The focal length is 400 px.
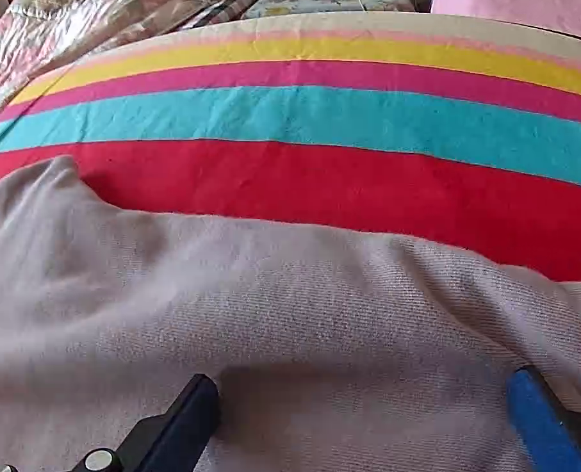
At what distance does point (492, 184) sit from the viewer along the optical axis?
17.2cm

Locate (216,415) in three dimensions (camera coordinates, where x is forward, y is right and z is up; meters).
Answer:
(0.104, -0.023, -0.050)

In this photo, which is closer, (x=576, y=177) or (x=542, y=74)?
(x=576, y=177)

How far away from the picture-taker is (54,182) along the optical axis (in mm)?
218

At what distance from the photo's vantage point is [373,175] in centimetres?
19.0

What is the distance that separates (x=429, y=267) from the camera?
0.371 ft

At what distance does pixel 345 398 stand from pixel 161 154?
0.198 meters

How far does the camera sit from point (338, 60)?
0.275 metres

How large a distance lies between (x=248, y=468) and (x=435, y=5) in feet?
3.415

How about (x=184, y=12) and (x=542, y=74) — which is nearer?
(x=542, y=74)

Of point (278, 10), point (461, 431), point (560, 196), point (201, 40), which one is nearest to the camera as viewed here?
point (461, 431)

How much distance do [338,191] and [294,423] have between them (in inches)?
4.54

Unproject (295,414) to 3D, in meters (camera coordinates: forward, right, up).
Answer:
(0.102, 0.000, -0.049)

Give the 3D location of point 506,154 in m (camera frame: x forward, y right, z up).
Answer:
(0.183, 0.111, 0.045)

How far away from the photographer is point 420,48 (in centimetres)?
27.0

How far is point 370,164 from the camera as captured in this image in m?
0.195

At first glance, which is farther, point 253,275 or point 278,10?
point 278,10

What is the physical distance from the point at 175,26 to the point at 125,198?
106.7cm

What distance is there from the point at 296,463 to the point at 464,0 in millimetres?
878

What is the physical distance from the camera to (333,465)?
3.53 inches

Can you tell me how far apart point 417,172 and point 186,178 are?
0.126 m

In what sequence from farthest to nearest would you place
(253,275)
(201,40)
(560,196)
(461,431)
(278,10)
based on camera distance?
(278,10)
(201,40)
(560,196)
(253,275)
(461,431)

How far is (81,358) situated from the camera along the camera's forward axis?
130 millimetres
